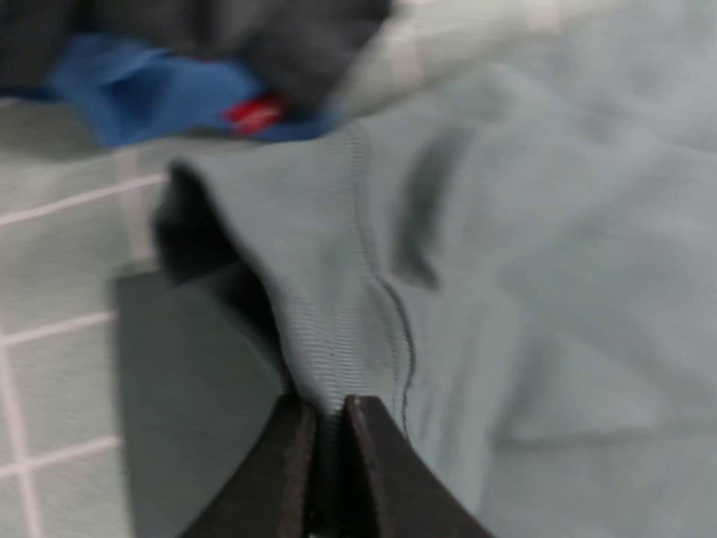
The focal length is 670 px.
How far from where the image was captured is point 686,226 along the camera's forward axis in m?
0.198

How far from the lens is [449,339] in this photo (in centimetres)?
18.2

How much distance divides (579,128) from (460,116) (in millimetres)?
34

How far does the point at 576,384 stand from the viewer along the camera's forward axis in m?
0.192

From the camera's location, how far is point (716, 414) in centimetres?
20.1

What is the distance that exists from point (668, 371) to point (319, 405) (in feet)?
0.432

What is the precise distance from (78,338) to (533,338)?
0.133 m

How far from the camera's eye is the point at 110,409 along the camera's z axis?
0.647 feet

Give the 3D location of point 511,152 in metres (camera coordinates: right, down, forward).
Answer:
(0.042, -0.032, 0.190)

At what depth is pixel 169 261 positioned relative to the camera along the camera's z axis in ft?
0.621

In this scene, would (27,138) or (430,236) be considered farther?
(27,138)

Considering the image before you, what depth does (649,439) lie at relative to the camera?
0.198 meters

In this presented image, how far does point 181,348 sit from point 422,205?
0.076 m

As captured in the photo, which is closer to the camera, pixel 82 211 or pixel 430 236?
pixel 430 236

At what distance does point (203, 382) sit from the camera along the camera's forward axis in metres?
0.179

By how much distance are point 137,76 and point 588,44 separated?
13.2 centimetres

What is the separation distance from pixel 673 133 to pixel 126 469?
0.186 m

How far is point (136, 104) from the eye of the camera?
0.198 m

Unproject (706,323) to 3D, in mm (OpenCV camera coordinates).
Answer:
(99, 15, 200)

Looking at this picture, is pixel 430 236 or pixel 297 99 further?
pixel 297 99

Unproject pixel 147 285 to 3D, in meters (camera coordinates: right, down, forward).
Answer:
(-0.062, 0.005, 0.196)
